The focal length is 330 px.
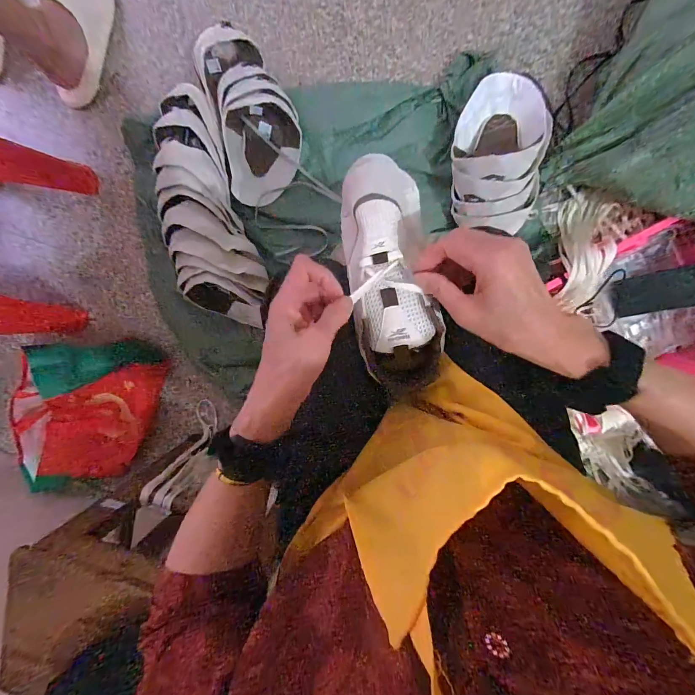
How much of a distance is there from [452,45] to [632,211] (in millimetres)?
527

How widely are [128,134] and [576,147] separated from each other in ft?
3.436

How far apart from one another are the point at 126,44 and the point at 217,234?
56.4 cm

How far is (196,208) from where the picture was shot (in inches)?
27.29

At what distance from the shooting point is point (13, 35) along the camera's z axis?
2.360ft

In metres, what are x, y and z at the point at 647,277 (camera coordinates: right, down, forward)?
(0.638, -0.148, 0.707)

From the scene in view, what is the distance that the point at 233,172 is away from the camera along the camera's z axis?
0.733 m

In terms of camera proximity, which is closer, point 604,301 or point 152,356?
point 604,301

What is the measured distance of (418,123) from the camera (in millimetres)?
739

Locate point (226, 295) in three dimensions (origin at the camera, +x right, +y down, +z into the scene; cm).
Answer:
(-27.0, -11.6, 74.0)

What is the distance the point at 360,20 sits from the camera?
29.09 inches

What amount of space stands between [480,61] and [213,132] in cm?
58.8

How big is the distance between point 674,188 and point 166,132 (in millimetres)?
1031

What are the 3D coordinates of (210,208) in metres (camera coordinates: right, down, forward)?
(-0.289, -0.294, 0.702)

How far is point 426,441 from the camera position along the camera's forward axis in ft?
1.144

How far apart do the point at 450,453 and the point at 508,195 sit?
53.7 cm

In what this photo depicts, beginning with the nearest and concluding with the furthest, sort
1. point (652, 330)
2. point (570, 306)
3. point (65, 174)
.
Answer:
point (570, 306) < point (652, 330) < point (65, 174)

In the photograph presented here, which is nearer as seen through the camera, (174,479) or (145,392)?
(174,479)

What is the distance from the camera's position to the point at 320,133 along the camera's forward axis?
2.506 feet

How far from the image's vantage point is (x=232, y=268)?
0.718 meters

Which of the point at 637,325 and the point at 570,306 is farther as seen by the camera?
the point at 637,325

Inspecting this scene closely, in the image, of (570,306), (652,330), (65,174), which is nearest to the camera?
(570,306)

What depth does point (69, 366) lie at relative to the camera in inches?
35.02
